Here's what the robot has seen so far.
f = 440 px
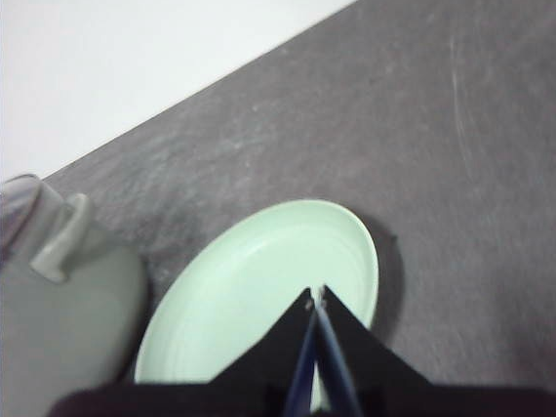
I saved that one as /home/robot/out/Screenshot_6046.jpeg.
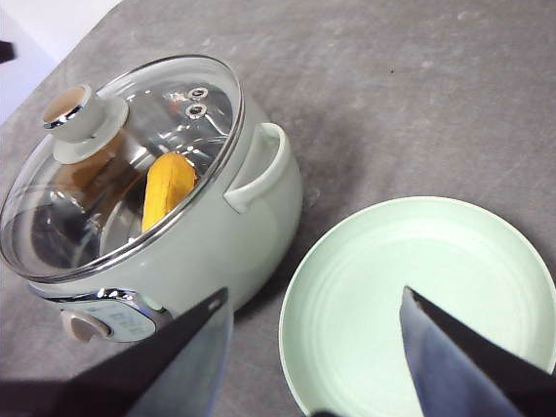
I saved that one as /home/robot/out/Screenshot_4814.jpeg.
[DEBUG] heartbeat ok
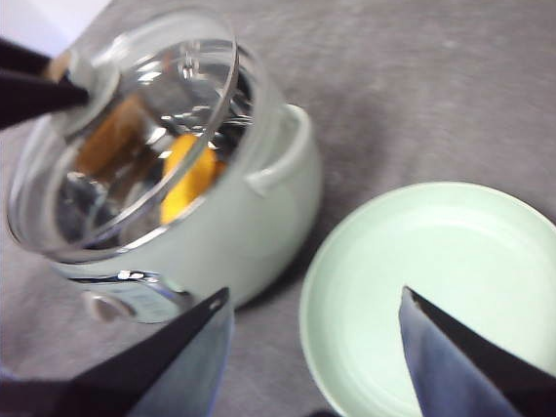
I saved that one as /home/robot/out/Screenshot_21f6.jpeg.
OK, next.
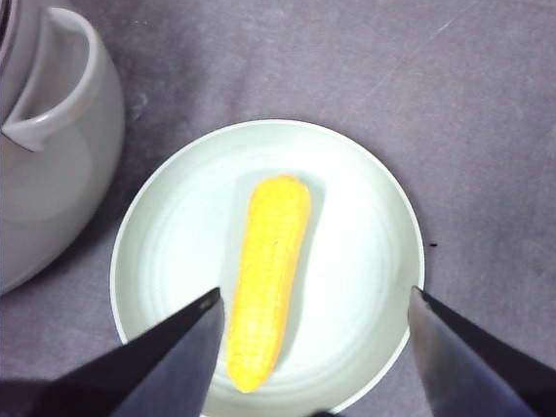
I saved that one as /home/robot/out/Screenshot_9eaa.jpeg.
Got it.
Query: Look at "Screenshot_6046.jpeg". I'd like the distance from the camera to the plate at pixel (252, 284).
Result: About 0.360 meters
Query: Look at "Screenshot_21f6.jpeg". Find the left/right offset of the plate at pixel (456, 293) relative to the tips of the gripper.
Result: 0.104 meters to the right
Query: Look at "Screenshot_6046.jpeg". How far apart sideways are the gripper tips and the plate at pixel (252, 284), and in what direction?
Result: 0.053 meters to the left
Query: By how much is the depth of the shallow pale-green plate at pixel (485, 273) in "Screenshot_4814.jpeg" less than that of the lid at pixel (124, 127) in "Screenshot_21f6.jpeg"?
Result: 0.090 meters
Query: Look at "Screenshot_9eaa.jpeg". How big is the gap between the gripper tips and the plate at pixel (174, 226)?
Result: About 0.202 meters
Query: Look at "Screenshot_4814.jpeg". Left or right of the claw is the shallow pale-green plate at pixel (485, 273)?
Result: Right
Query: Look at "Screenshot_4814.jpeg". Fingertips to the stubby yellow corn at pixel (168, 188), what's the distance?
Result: About 0.312 meters
